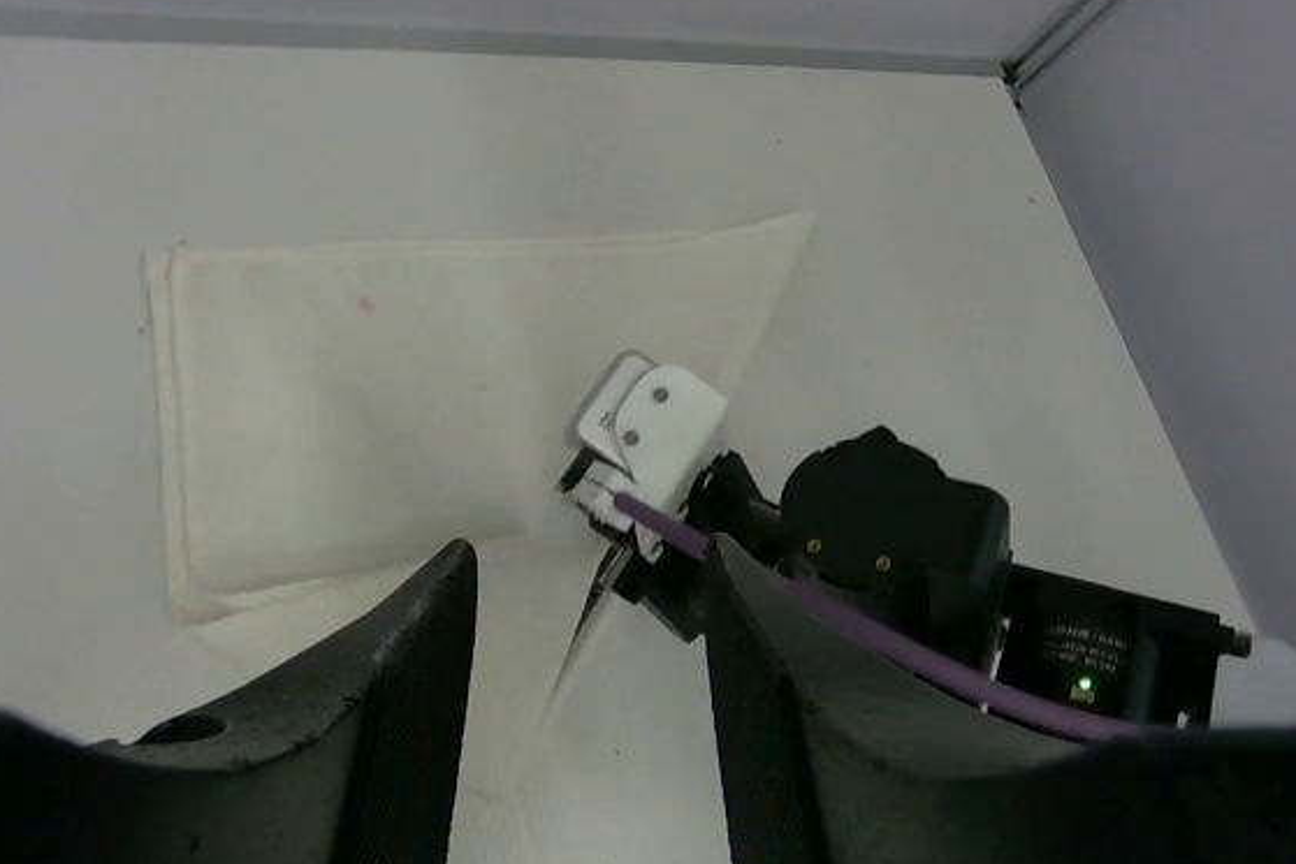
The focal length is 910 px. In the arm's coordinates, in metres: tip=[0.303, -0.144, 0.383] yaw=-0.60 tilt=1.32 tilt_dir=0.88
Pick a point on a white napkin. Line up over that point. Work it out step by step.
White napkin: pixel (365, 399)
Spot straight below the gripper: (352, 747)
Error right in the image ≈ -0.013 m
Error up in the image ≈ 0.197 m
Image right, in the arm's axes = (cos(yaw), sin(yaw)) = (cos(-0.60), sin(-0.60)) = (0.825, -0.565)
Image up, in the arm's axes = (-sin(yaw), cos(yaw)) = (0.565, 0.825)
Move = error right × image right + error up × image up = -0.013 × (0.825, -0.565) + 0.197 × (0.565, 0.825) = (0.101, 0.170) m
New position = tip + move = (0.303, -0.144) + (0.101, 0.170) = (0.404, 0.026) m
Distance to move = √(0.101² + 0.170²) = 0.198 m
Lined up to begin with (within 0.02 m)? 0.198 ≥ 0.02, so no
